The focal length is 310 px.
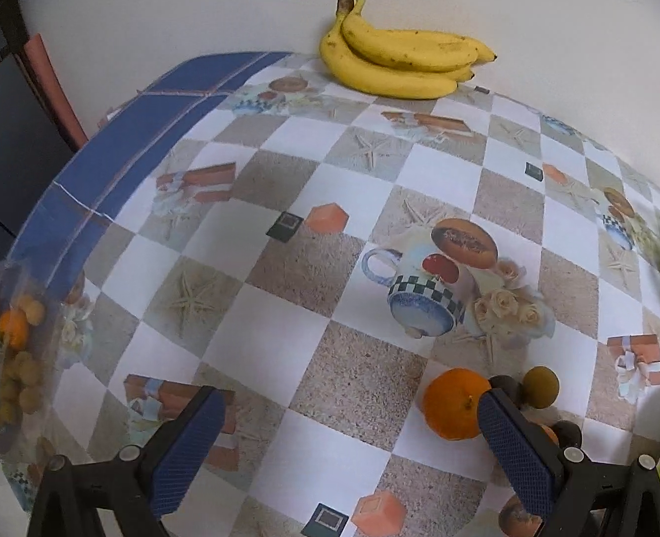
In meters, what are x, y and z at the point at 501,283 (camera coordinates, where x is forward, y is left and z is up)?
(0.190, -0.121, -0.008)

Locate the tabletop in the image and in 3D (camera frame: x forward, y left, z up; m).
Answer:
(264,307), at (0.195, 0.043, -0.025)

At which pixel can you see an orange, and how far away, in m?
(455, 409), 0.128 m

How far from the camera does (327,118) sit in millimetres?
289

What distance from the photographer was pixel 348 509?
0.131 meters

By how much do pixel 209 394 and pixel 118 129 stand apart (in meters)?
0.471

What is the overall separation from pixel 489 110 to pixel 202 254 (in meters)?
0.348

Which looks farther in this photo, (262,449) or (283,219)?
(283,219)

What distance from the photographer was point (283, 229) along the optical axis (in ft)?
0.731

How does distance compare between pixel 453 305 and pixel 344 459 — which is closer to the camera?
pixel 344 459

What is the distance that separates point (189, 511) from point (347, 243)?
213mm

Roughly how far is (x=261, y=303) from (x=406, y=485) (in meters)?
0.145

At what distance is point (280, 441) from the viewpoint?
154 millimetres

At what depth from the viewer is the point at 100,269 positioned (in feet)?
0.737

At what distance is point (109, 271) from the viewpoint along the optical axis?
0.222 meters

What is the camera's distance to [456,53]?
0.848 ft

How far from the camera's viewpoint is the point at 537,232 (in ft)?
0.687

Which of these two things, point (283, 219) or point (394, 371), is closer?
point (394, 371)

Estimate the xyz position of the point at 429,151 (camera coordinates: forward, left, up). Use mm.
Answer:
(255, -89, 110)
